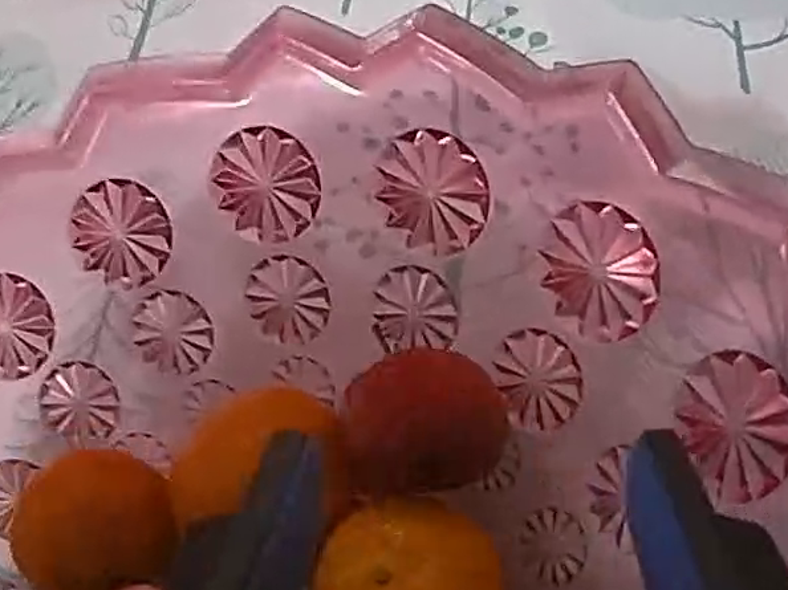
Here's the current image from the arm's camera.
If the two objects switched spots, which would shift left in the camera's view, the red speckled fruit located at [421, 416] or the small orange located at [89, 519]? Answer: the red speckled fruit
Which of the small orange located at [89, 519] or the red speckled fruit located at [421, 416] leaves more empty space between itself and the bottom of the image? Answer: the red speckled fruit
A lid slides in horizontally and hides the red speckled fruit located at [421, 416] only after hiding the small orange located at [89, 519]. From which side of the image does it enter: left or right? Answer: left
